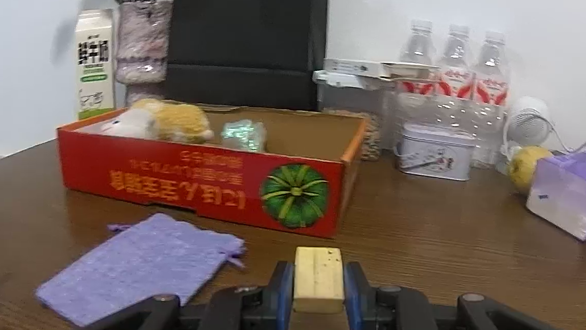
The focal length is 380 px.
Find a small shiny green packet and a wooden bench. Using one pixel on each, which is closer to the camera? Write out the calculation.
Small shiny green packet: pixel (243, 134), depth ≈ 49.2 cm
Wooden bench: pixel (471, 248), depth ≈ 32.8 cm
Depths: 32.8 < 49.2
Answer: wooden bench
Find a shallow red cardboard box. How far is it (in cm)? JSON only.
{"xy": [210, 178], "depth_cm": 32.8}
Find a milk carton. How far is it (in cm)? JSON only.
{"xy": [95, 65], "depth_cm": 56.9}
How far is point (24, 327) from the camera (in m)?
0.172
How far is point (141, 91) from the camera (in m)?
0.611
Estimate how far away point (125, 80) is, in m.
0.589
